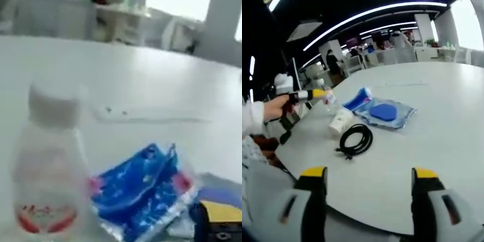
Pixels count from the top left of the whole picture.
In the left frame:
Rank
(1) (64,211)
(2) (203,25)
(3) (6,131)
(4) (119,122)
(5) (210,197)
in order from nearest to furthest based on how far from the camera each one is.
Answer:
(1) (64,211) → (5) (210,197) → (3) (6,131) → (4) (119,122) → (2) (203,25)

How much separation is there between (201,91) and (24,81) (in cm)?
56.3

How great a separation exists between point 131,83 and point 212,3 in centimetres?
290.6

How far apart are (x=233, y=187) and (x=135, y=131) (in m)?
0.214

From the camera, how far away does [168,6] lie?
3.600 meters

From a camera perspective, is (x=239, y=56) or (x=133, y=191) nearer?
(x=133, y=191)

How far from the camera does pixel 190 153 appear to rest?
1.374 ft

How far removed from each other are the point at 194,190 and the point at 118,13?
3.499 m

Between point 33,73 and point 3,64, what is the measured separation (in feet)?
0.330

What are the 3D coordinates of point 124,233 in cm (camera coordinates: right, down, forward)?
(1.0, 12.3, 22.9)

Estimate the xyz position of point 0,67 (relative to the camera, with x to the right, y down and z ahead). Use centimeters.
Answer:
(-31.7, -14.6, 53.4)

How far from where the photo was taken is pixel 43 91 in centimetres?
11.0

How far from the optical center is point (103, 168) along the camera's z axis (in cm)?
32.8

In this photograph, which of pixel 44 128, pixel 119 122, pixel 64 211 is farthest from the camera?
pixel 119 122

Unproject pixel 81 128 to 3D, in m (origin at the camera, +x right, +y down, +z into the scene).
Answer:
(-0.071, 0.012, 0.398)

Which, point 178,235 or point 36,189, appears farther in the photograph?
point 178,235

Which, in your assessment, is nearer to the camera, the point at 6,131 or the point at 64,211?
the point at 64,211

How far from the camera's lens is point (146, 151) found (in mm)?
322

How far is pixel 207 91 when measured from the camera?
75.7 cm

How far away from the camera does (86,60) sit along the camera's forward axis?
28.28 inches

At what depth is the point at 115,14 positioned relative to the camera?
3376 millimetres

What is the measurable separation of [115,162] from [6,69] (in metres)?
0.393

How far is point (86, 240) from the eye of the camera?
0.736ft
